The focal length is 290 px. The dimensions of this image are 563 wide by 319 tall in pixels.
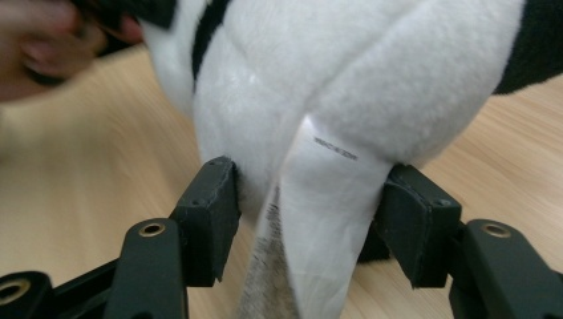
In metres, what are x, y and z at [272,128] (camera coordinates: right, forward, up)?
(-0.003, 0.108, 0.012)

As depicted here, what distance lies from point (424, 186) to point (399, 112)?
0.03 metres

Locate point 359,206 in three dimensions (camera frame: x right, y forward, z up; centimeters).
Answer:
(2.5, 9.3, -1.5)

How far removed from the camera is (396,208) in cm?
8.1

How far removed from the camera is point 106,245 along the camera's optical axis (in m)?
0.24

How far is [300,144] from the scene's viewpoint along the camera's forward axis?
98 millimetres

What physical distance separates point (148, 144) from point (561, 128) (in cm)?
41.4

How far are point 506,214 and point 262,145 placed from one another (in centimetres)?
21.5

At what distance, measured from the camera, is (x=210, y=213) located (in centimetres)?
7.1

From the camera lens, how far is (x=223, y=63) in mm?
122

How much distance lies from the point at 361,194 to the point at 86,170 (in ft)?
1.01

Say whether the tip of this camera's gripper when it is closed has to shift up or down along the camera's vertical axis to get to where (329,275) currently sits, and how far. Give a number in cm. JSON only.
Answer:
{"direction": "down", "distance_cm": 3.6}

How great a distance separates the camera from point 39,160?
0.32m

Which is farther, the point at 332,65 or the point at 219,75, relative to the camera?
the point at 219,75

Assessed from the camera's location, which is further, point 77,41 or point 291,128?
point 77,41

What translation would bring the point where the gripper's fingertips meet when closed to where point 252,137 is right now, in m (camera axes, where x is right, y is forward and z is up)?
(-0.020, 0.002, 0.015)

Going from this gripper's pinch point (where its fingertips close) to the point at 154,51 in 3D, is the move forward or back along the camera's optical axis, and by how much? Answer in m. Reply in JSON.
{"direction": "forward", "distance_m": 0.062}

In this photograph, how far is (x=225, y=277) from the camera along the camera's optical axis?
0.686 ft

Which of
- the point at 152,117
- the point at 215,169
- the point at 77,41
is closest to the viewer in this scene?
the point at 215,169

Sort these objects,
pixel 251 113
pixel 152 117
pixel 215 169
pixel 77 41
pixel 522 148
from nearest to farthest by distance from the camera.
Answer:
1. pixel 215 169
2. pixel 251 113
3. pixel 77 41
4. pixel 522 148
5. pixel 152 117

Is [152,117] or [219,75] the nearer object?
[219,75]

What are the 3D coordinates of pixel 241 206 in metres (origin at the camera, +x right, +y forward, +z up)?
(-0.015, 0.110, -0.018)

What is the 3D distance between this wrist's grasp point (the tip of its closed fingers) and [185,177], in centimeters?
19.5

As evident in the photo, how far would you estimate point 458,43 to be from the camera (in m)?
0.09

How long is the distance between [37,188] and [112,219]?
106 mm

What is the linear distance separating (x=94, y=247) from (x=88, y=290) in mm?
214

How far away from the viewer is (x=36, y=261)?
0.23m
